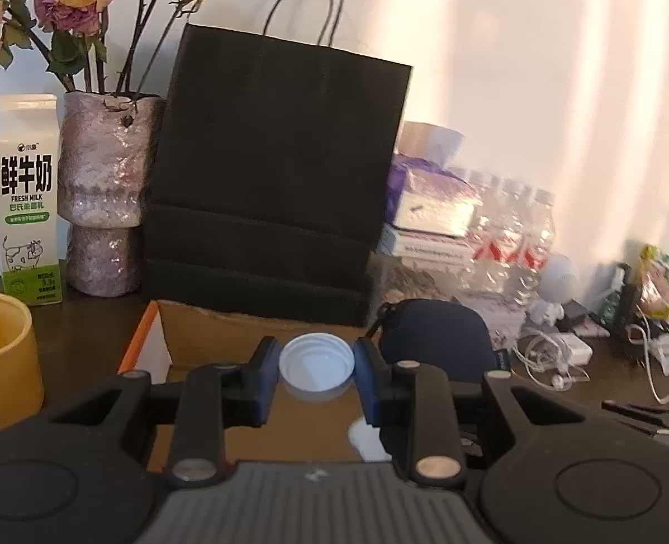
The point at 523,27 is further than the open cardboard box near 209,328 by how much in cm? By about 14.5 centimeters.
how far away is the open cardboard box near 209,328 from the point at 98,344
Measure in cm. I get 13.2 centimeters.
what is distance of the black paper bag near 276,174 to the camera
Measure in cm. The depth is 43.6 centimeters.
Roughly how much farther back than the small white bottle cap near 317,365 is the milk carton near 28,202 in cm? Just about 21.5 centimeters.
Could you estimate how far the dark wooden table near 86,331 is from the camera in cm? About 38.9 centimeters.
